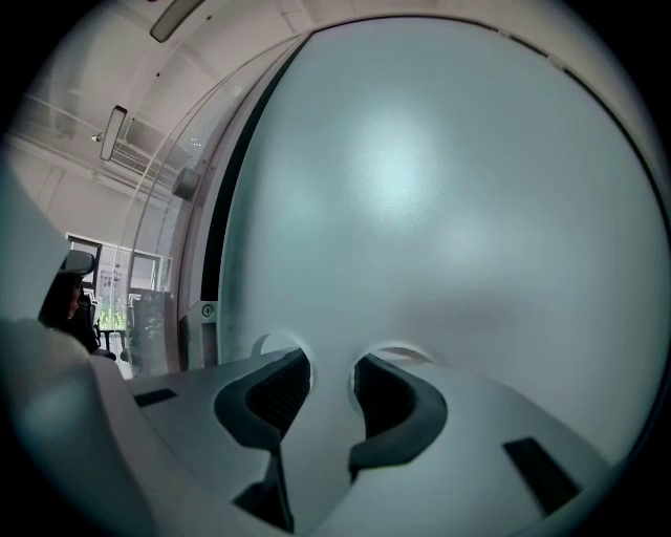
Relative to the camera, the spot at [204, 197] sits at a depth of 10.6 cm.
